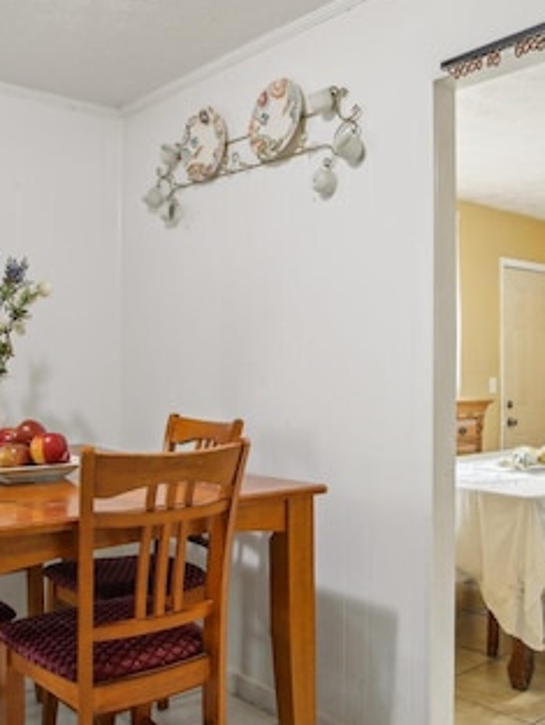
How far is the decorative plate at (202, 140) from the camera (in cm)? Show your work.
Endpoints: (204, 107), (204, 182)
True size ≈ 30.0 cm
Size in the image = 182 - 107 = 75 px
Focal length ≈ 780 px
Distance from the camera = focal length · true size / size in the image = 780 · 30.0 / 75 = 312.0 cm
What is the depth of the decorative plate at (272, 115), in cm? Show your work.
Endpoints: (290, 78), (264, 163)
True size ≈ 30.5 cm
Size in the image = √((290 - 264)² + (163 - 78)²) = 89 px
Distance from the camera = focal length · true size / size in the image = 780 · 30.5 / 89 = 267.3 cm
